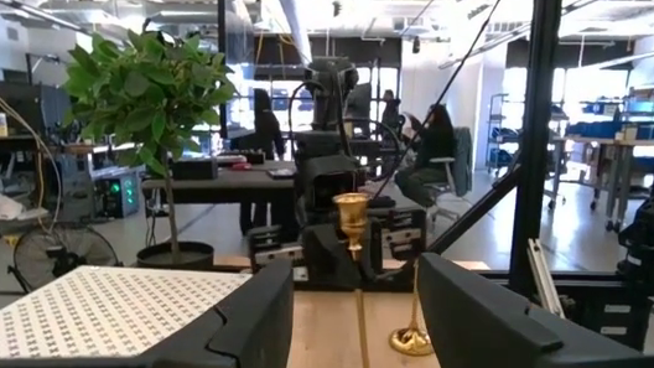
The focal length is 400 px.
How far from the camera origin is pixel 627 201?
413.6 centimetres

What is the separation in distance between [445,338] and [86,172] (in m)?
4.833

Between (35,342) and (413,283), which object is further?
(413,283)

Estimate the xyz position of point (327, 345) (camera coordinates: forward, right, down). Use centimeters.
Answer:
(55.2, 0.1, 22.5)

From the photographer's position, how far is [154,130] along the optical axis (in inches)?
20.40

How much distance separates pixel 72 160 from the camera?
13.368 ft

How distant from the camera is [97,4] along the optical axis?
4.719 meters

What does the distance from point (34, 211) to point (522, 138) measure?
178.60 inches

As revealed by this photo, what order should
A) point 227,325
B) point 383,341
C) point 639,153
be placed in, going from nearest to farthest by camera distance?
point 227,325 < point 383,341 < point 639,153

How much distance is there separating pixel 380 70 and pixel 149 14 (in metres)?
2.949

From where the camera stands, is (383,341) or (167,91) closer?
(167,91)

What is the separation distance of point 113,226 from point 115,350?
13.906ft

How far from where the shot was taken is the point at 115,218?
4350 millimetres

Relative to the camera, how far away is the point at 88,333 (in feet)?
1.013

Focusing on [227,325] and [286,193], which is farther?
[286,193]

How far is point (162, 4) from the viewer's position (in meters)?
4.776

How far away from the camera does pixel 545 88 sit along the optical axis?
0.683 m

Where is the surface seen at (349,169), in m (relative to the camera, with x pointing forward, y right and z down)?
(0.397, 0.022, -0.014)

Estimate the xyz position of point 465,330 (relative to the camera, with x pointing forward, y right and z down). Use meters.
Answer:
(0.078, 0.027, 0.029)

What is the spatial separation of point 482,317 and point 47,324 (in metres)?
0.374

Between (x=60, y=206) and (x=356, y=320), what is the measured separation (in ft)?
14.238

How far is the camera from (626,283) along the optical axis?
742 mm

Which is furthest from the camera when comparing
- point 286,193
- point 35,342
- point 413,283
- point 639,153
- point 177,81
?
point 639,153
